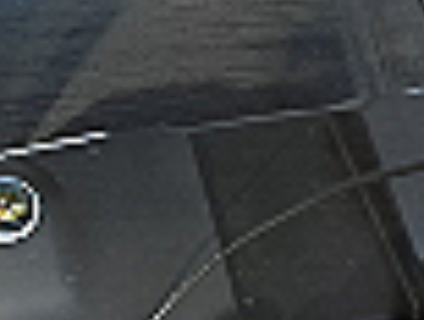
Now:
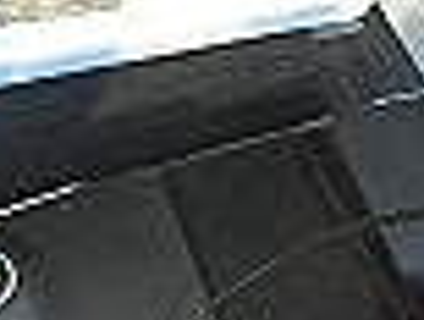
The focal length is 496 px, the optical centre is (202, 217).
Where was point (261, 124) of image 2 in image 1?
[290, 109]
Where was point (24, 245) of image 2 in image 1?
[51, 183]
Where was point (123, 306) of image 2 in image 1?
[141, 253]
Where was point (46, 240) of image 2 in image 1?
[73, 181]
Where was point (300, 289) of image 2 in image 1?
[314, 262]
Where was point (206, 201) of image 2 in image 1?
[231, 167]
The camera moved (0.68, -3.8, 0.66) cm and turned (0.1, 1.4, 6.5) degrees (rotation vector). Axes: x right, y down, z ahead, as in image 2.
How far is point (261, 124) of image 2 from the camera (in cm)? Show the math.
Match in image 1: (290, 109)
Lens distortion: small
Corrected for the turn = (290, 109) rotated by (-0.1, -1.4, -6.5) degrees = (265, 102)
Shift in y = 102 - 124 = -22 px
Pixels from centre = 102 - 217 = -115 px
Depth = (focal length * move down - pixels from centre * move ahead) / shift = (496 * (-3.8) - (-115) * 0.66) / (-22) = (-1884.8 - (-75.9)) / (-22) = -1808.9 / (-22) = 82.2 cm
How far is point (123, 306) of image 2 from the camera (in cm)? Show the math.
Match in image 1: (141, 253)
Lens distortion: small
Corrected for the turn = (141, 253) rotated by (-0.1, -1.4, -6.5) degrees = (133, 261)
Shift in y = 261 - 306 = -45 px
Pixels from centre = 261 - 217 = 44 px
Depth = (focal length * move down - pixels from centre * move ahead) / shift = (496 * (-3.8) - 44 * 0.66) / (-45) = (-1884.8 - 29.04) / (-45) = -1913.84 / (-45) = 42.5 cm
